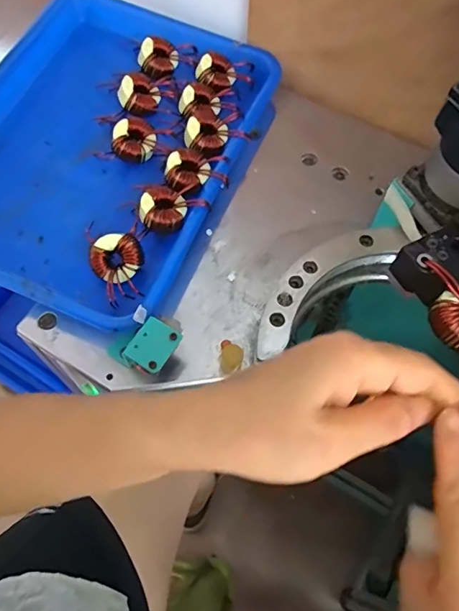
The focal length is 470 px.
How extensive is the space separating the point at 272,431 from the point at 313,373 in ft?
0.106

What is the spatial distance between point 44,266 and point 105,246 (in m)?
0.071

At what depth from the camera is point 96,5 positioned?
19.81 inches

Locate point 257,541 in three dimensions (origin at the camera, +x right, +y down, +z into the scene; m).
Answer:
(0.064, 0.561, 1.113)

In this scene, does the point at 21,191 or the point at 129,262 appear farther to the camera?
the point at 21,191

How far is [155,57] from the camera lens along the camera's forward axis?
483mm

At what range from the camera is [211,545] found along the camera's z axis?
110.9 cm

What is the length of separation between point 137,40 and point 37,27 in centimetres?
10.4

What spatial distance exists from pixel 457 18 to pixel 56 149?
0.365 meters

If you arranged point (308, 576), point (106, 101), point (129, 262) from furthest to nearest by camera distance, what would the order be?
point (308, 576)
point (106, 101)
point (129, 262)

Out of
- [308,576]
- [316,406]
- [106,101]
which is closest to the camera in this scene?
[316,406]

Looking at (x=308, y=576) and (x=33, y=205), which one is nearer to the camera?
(x=33, y=205)

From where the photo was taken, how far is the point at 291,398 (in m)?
0.209

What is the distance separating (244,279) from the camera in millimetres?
401

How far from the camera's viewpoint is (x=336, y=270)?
381 mm

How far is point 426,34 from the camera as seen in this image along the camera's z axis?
409mm

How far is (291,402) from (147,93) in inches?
14.88

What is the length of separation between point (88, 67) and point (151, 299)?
28.9 cm

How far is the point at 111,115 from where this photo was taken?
46.3 centimetres

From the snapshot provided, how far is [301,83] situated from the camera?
50.1cm

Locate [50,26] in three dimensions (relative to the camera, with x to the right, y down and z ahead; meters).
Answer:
(-0.188, -0.292, 0.487)

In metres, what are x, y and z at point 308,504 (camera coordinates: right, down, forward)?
(0.187, 0.472, 1.119)

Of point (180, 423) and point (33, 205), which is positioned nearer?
point (180, 423)
